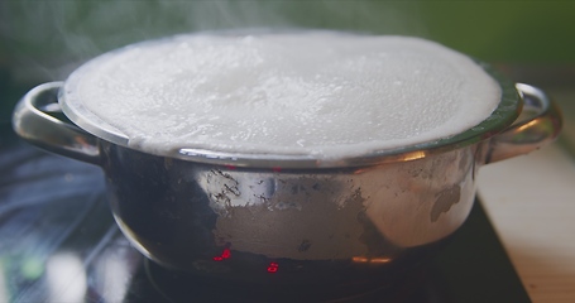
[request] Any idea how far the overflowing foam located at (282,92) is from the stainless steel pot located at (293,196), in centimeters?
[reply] 11cm
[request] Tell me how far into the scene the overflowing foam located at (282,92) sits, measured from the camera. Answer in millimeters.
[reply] 568mm
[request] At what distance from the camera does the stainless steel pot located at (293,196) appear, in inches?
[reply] 19in
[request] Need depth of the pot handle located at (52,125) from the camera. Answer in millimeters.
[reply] 549mm
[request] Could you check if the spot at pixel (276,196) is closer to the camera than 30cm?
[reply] no
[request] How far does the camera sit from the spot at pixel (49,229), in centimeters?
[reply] 64cm
